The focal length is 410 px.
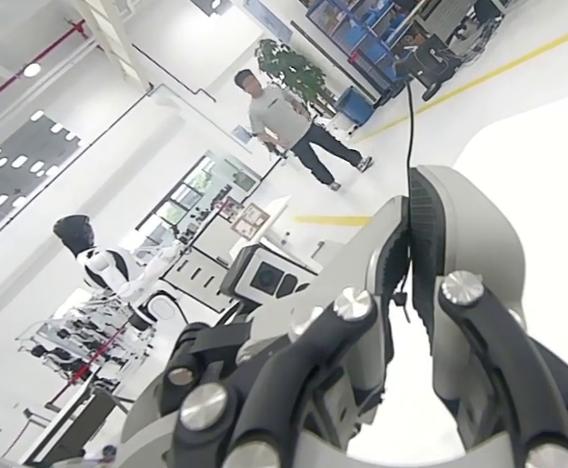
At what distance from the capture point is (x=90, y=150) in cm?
709.9

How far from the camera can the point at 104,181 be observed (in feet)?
23.33

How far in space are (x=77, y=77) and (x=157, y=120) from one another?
1.25 metres

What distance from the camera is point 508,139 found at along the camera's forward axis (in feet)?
1.92

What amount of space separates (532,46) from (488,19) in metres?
1.32

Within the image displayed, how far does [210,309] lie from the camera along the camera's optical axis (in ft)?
12.22

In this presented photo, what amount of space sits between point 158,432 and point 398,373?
0.37m

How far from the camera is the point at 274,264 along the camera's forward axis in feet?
0.94

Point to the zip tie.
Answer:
[410,122]

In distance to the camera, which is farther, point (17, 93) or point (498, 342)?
point (17, 93)

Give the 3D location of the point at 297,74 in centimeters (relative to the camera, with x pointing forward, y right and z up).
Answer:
(527.1, 19.4, 209.0)

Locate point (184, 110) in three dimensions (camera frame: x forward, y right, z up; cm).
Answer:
(709.9, -148.1, 202.5)

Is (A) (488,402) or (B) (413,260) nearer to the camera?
(A) (488,402)

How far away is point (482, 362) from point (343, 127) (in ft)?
18.95

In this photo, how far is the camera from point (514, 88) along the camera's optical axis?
2289 millimetres

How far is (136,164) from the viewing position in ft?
23.52

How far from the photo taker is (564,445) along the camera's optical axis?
0.183 feet
